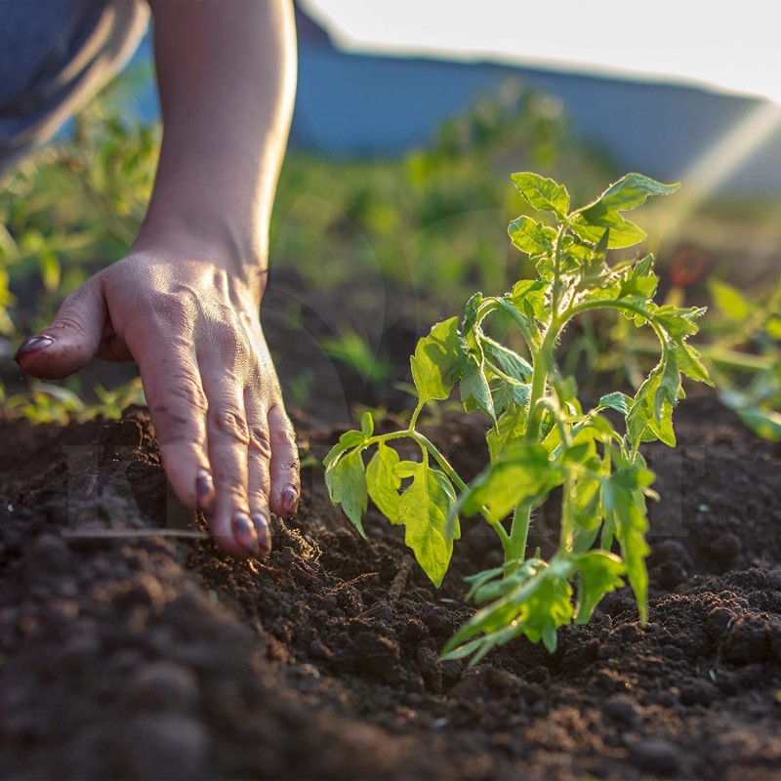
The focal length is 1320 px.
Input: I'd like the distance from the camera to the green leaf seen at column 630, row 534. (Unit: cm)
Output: About 59.6 centimetres.
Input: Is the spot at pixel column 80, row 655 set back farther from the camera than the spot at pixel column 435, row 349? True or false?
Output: False.
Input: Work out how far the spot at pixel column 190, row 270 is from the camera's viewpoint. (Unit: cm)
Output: About 81.7 centimetres.
